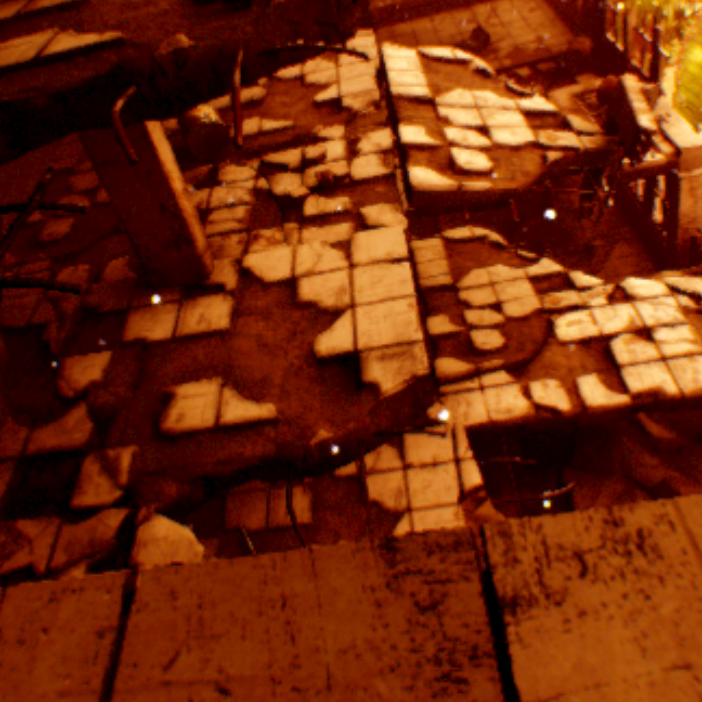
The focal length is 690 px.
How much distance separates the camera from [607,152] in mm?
8484

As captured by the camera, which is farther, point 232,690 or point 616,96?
point 616,96

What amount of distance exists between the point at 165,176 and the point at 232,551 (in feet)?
14.9

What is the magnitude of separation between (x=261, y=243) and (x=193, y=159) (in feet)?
8.04

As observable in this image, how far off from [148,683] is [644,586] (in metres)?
0.70

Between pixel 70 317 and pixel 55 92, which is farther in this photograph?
pixel 70 317

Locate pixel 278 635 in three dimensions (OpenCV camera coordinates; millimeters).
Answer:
(-109, 399, 1064)

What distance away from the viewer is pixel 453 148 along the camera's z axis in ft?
26.3

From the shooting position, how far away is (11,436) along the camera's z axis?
5766mm

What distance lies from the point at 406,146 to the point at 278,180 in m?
1.57

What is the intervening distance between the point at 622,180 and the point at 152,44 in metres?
10.7

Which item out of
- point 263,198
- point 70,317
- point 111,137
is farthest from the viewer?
point 263,198

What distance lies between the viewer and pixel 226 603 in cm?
111

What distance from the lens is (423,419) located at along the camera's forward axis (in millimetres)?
9038

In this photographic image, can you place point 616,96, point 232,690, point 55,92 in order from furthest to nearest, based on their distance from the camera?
point 616,96
point 55,92
point 232,690

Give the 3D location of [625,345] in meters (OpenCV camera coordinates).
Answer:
(3.51, -0.14, 9.29)

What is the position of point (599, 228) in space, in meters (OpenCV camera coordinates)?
(5.38, -2.77, 15.30)

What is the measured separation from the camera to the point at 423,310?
11.1 meters

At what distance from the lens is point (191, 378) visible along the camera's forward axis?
5973 mm

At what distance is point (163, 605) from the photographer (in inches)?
44.5

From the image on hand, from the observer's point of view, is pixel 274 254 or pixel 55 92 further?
pixel 274 254

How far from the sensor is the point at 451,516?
8.08 metres

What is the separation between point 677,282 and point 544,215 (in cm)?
561
